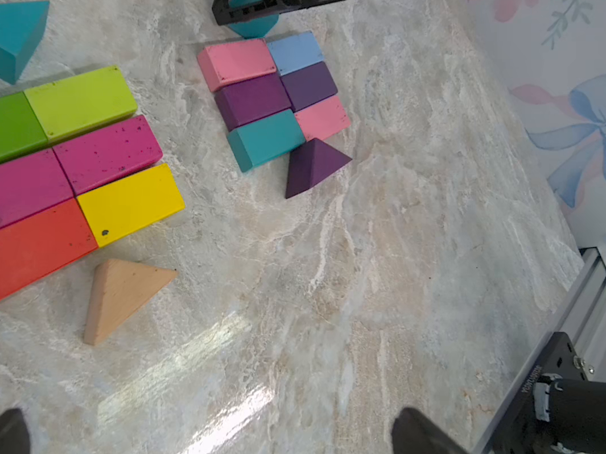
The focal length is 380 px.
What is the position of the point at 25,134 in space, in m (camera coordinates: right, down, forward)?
(-0.147, -0.046, 0.174)

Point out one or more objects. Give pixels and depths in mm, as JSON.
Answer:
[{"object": "tan wedge", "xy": [120, 293], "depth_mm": 182}, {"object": "purple wedge", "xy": [314, 163], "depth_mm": 297}]

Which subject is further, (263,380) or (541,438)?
(541,438)

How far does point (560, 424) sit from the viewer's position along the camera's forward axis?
1.486 ft

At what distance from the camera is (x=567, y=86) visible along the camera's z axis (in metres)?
0.63

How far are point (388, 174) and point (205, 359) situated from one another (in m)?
0.25

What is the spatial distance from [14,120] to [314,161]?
202mm

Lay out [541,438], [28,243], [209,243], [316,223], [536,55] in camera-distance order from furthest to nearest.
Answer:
[536,55] > [541,438] > [316,223] > [209,243] > [28,243]

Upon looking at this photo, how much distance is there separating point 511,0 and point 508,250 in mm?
355

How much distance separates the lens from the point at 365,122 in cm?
39.5

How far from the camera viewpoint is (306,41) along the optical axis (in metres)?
0.34

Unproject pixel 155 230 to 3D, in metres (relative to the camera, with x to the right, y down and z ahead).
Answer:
(-0.095, 0.003, 0.230)

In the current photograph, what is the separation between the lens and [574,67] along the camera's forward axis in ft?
2.02

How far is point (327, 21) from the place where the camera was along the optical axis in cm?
38.9

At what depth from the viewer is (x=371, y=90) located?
412 millimetres

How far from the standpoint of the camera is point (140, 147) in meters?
0.22

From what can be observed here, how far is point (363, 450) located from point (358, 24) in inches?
14.73

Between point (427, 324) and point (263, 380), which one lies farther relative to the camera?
point (427, 324)
